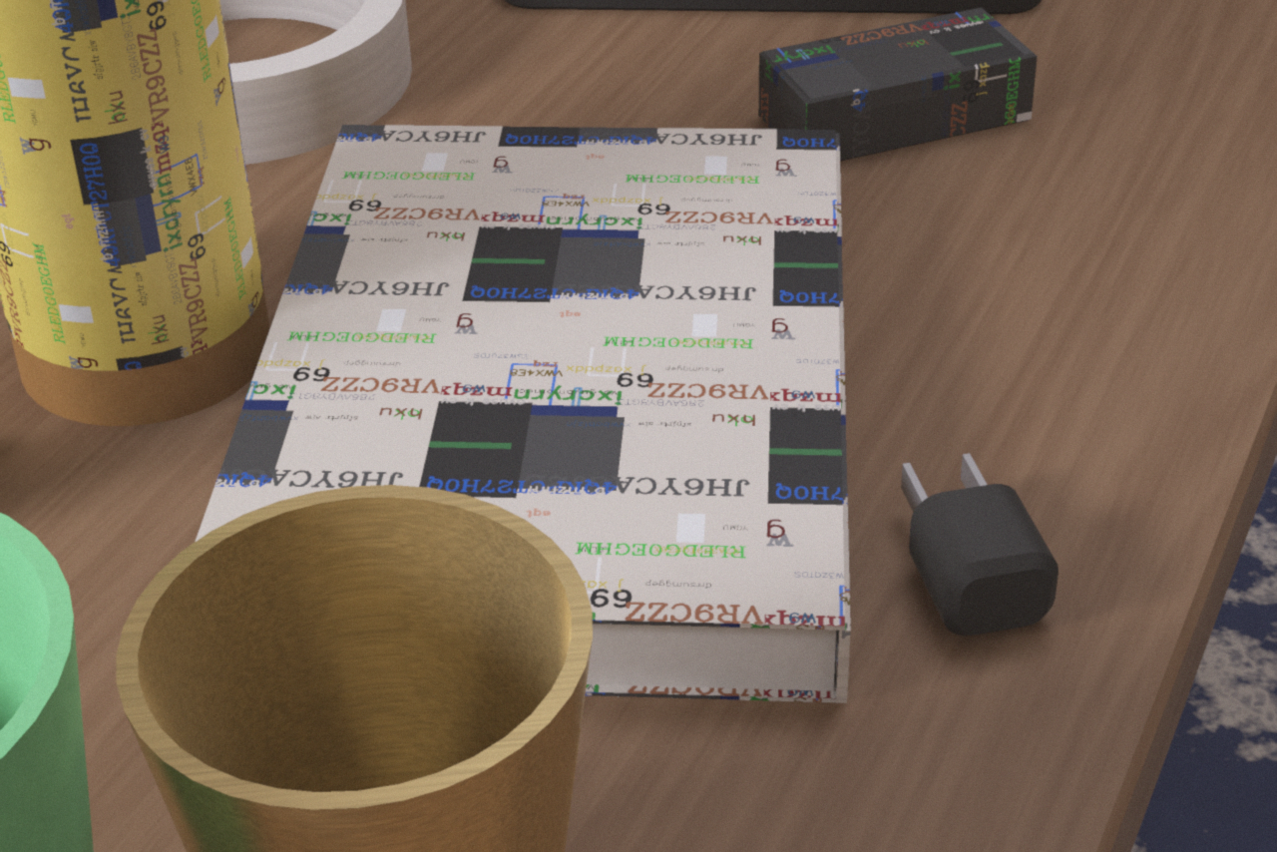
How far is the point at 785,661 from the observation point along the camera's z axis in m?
0.394

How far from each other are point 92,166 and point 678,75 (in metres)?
0.208

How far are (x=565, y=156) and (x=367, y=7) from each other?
92 millimetres

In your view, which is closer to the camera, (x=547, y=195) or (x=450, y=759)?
(x=450, y=759)

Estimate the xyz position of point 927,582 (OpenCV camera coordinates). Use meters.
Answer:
(0.056, 0.030, 0.413)

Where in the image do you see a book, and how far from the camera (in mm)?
[589,377], 448 mm

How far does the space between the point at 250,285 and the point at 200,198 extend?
32mm

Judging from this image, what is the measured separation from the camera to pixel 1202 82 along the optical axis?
0.584 meters

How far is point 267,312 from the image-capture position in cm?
50.5

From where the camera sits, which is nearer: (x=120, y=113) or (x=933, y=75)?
(x=120, y=113)

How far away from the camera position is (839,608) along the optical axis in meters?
0.389

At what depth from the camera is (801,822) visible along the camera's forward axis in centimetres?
37.3

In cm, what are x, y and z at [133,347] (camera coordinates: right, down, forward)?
(-10.8, -1.7, 45.8)

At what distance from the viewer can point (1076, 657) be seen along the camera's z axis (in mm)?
405

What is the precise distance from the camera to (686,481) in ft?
1.376

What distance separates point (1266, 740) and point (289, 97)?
108.4 centimetres

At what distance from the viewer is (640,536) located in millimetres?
406

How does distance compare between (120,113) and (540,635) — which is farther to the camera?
(120,113)

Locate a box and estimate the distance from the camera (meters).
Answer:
[901,83], 0.547 meters
